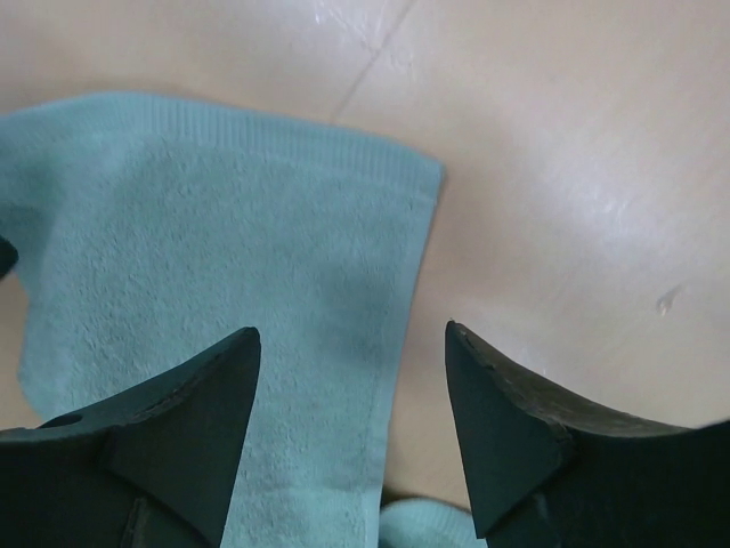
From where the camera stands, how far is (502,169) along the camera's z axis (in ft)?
0.514

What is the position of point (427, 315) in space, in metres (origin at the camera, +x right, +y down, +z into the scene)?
(0.024, 0.015, 0.179)

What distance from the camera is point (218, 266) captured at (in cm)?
18.6

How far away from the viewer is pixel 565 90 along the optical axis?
5.74 inches

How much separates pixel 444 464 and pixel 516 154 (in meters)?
0.135

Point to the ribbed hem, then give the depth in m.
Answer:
[262, 133], 0.165 m

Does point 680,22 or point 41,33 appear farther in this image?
point 41,33

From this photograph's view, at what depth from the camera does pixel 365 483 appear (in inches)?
8.35

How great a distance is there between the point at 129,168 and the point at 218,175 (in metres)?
0.038

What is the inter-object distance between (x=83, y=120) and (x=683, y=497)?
211mm

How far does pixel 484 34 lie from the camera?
144 mm

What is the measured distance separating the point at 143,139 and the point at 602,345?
19.4 centimetres

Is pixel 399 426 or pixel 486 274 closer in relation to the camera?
pixel 486 274

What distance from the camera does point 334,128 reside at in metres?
0.160

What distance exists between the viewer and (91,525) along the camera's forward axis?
63mm

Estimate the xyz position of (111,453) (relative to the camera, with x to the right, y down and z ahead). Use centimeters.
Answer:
(-3.7, 2.5, 6.4)

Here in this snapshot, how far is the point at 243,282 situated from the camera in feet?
0.610

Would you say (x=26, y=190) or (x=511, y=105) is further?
(x=26, y=190)
